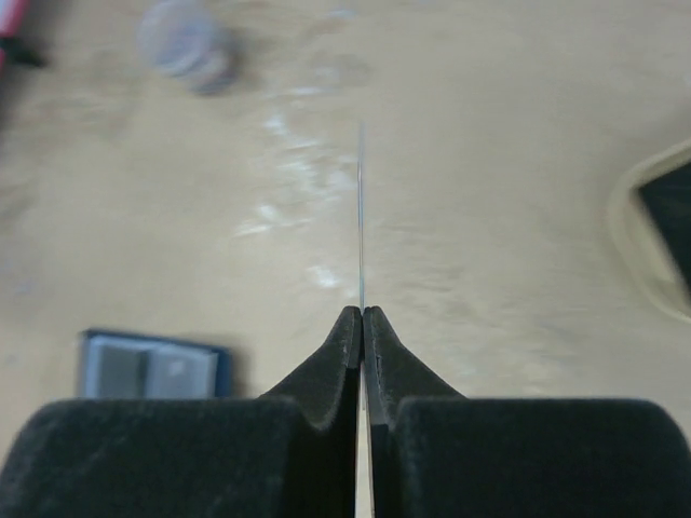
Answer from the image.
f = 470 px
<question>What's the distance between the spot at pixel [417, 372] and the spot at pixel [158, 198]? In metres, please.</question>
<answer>0.374 metres</answer>
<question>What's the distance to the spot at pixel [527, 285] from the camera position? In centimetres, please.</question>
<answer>31.5 centimetres</answer>
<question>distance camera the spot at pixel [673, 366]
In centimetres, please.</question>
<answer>28.5 centimetres</answer>
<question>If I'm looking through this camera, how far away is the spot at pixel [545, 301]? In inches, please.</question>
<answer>12.2 inches</answer>
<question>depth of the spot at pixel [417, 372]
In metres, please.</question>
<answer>0.090 metres</answer>
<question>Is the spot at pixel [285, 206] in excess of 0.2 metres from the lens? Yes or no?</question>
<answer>Yes</answer>
